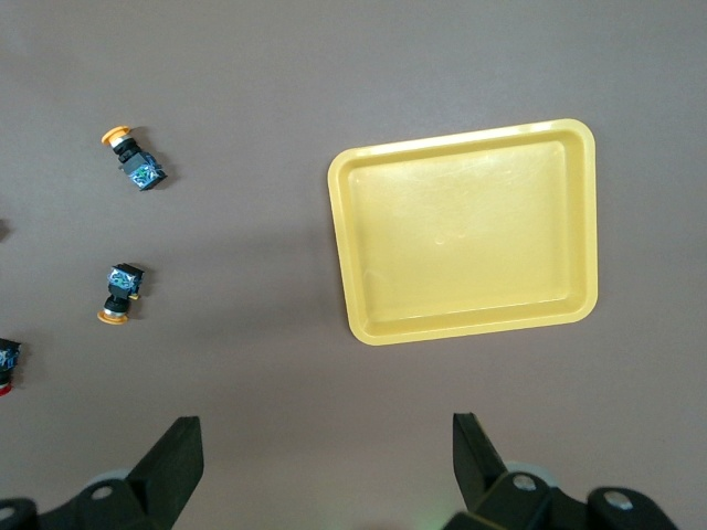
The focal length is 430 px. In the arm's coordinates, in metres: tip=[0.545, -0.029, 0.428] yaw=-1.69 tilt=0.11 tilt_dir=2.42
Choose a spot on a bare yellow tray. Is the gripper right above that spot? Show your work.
Bare yellow tray: at (341, 253)
Where the gripper would land: (363, 247)
Offset right in the image ≈ -0.029 m
Offset up in the image ≈ -0.005 m
Image right, in the arm's axes = (cos(yaw), sin(yaw)) = (cos(-1.69), sin(-1.69)) = (-0.119, -0.993)
Image up, in the arm's axes = (-sin(yaw), cos(yaw)) = (0.993, -0.119)
Move = offset right × image right + offset up × image up = -0.029 × (-0.119, -0.993) + (-0.005) × (0.993, -0.119) = (-0.002, 0.029) m
Target = tip + move = (0.545, -0.029) + (-0.002, 0.029) = (0.543, 0.000) m
Length of the move = √((-0.002)² + 0.029²) = 0.029 m
Lined up (within 0.02 m)? 0.029 ≥ 0.02, so no
